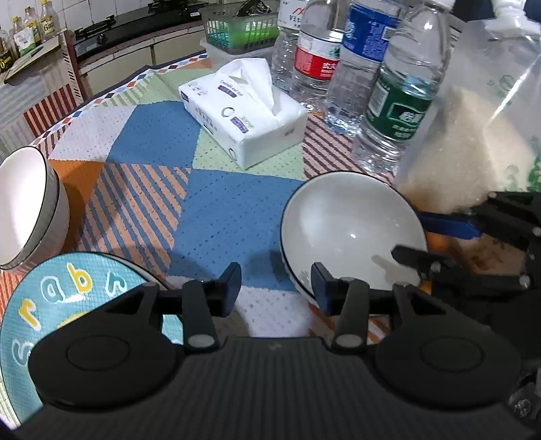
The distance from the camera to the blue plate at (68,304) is 14.2 centimeters.
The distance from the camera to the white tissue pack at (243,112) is 23.8 centimeters.
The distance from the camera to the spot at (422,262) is 14.2 centimeters.
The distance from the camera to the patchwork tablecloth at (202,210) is 23.6 centimeters.
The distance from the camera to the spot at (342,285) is 10.3 centimeters.
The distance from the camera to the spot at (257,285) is 20.3 centimeters.
